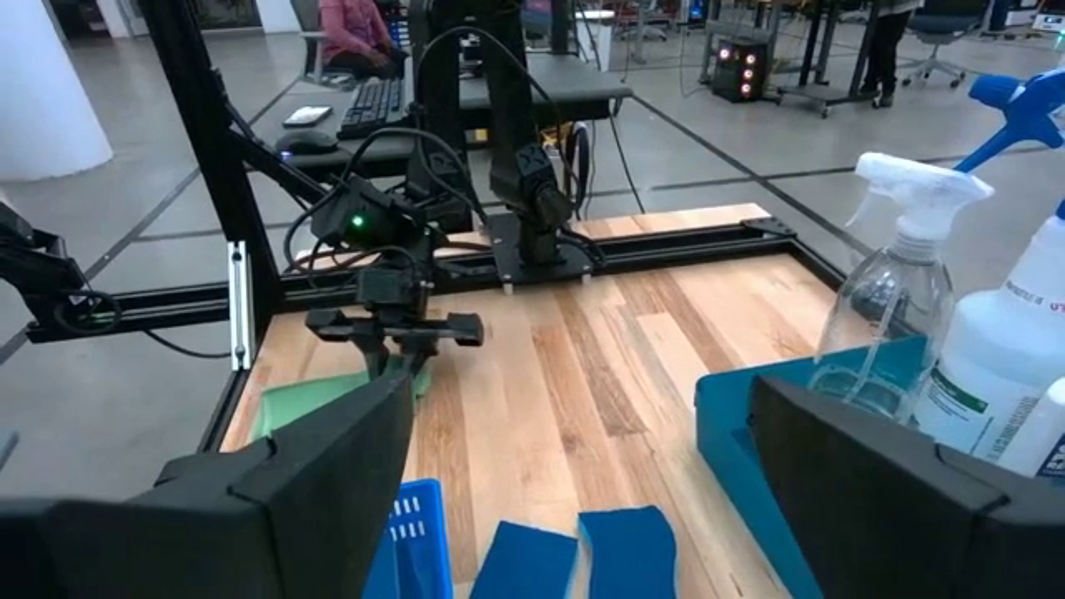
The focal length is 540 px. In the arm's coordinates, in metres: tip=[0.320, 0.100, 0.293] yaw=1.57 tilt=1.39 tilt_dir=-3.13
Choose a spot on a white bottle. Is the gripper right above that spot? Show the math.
White bottle: pixel (1000, 365)
Going straight down, the gripper lands: below the picture
Gap right in the picture ≈ 0.298 m
Gap up in the picture ≈ 0.208 m
Picture right, in the arm's axes = (cos(yaw), sin(yaw)) = (cos(1.57), sin(1.57)) = (0.001, 1.000)
Picture up, in the arm's axes = (-sin(yaw), cos(yaw)) = (-1.000, 0.001)
Move = gap right * picture right + gap up * picture up = 0.298 * (0.001, 1.000) + 0.208 * (-1.000, 0.001) = (-0.208, 0.298) m
Target = tip + move = (0.320, 0.100) + (-0.208, 0.298) = (0.112, 0.398) m
Distance to move = sqrt((-0.208)^2 + 0.298^2) = 0.363 m
Lined up (within 0.02 m)? 0.363 >= 0.02, so no
